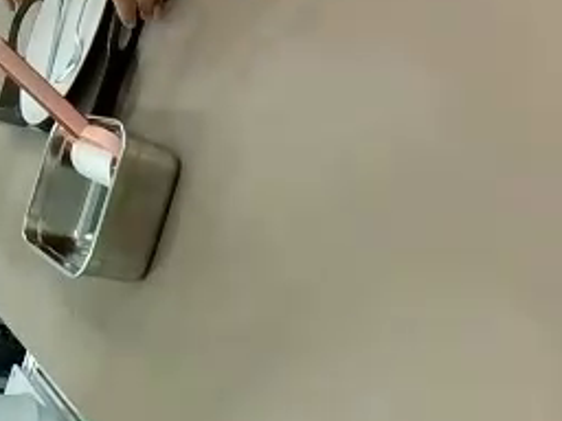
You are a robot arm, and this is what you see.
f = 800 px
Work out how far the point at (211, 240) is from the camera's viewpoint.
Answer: 0.550 m
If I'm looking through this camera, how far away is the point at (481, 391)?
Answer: 0.340 m
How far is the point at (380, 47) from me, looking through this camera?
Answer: 0.459 m
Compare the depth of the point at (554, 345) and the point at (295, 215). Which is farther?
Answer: The point at (295, 215)
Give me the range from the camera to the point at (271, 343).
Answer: 0.466 m
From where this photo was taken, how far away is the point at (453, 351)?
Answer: 0.359 m
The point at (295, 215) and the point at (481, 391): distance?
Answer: 0.180 m
